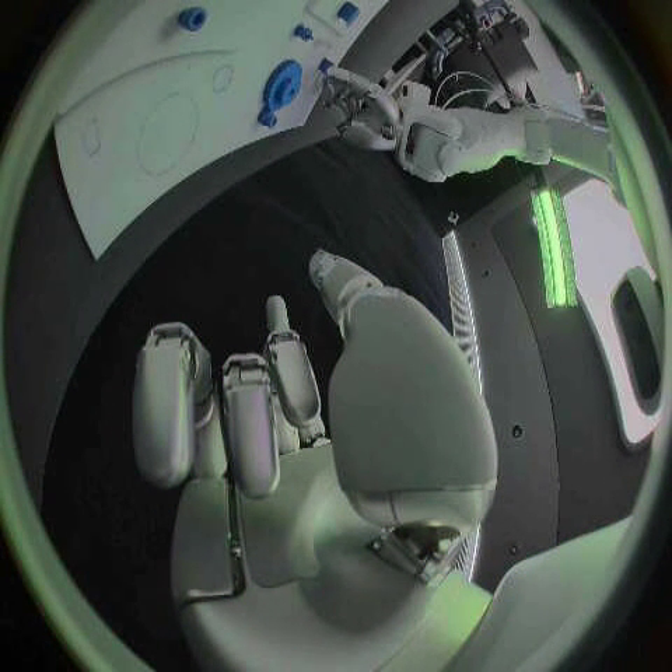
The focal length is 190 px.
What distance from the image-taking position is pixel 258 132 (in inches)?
8.03

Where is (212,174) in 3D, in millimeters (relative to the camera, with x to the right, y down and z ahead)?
(-160, -175, 188)

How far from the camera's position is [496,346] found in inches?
48.91

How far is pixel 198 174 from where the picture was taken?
0.162 meters

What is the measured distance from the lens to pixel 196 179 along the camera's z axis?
0.547ft

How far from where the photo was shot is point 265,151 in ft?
0.910

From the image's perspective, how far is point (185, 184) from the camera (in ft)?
0.500

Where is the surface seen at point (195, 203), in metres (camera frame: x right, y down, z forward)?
(-0.187, -0.147, 0.196)

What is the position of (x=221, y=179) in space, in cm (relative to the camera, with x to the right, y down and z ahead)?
(-16.4, -18.8, 21.9)

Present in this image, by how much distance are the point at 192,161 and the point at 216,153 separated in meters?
0.038

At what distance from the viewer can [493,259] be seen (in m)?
1.578

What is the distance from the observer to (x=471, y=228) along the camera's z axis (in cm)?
212.2

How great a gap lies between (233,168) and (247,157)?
3.1 cm

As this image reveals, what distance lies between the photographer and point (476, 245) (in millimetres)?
1907
